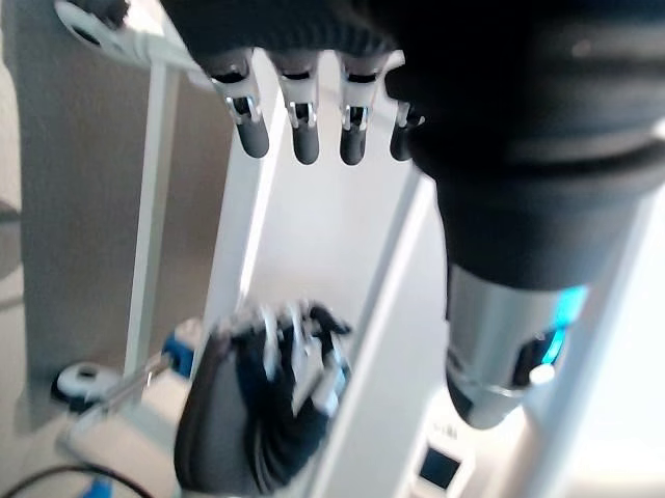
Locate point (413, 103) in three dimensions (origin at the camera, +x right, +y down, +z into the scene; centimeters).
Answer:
(1.4, -3.1, 6.1)

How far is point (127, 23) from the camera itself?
46.2cm

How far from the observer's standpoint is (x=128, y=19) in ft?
1.52

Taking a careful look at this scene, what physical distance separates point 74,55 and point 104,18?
11.6 cm

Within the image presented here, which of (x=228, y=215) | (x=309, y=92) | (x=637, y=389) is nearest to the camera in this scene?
(x=309, y=92)

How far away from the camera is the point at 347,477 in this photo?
0.891 feet

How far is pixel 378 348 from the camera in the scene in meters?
0.24

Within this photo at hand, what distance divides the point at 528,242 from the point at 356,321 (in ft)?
0.65

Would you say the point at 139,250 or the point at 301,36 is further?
the point at 139,250

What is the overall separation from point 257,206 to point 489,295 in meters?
0.23

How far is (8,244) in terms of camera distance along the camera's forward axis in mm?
544

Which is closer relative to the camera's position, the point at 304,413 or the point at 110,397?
the point at 304,413

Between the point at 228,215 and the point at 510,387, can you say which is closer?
the point at 510,387

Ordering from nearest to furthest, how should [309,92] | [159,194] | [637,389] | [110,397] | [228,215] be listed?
[309,92] < [637,389] < [228,215] < [110,397] < [159,194]

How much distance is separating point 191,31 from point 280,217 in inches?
7.71

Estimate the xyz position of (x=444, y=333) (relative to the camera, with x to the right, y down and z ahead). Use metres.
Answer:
(0.073, 0.046, 0.226)

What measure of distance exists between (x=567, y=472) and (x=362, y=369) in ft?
0.45

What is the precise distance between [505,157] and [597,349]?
171 millimetres

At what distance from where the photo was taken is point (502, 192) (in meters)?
0.05

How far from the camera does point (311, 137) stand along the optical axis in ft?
0.55

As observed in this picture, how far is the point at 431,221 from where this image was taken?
22.0 centimetres

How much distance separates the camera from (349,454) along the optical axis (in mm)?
267

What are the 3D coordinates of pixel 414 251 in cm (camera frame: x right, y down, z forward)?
(5.1, -1.1, 22.4)
